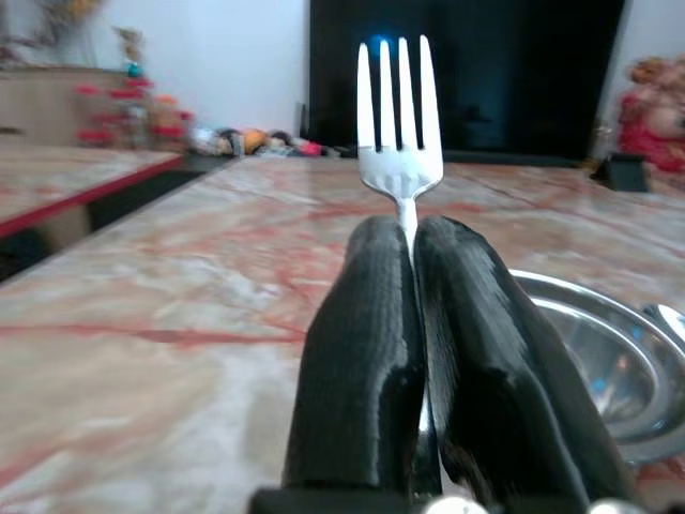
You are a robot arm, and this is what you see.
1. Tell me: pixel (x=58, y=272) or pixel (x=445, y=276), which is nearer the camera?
pixel (x=445, y=276)
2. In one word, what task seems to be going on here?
Grasping
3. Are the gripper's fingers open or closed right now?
Closed on an object
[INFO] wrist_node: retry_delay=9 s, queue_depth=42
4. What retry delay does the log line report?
The log line reports a retry delay of 9 s.
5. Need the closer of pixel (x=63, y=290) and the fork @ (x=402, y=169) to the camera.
fork @ (x=402, y=169)
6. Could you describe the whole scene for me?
Two black gripper fingers hold a silver fork upright above a marbled surface with reddish veins. A shiny metal dish sits to the right, and a large dark screen stands against a pale wall in the background. Blurry colorful items and red-lidded containers can be seen toward the back left.
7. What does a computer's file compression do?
It encodes data more compactly so that files take up less storage space.
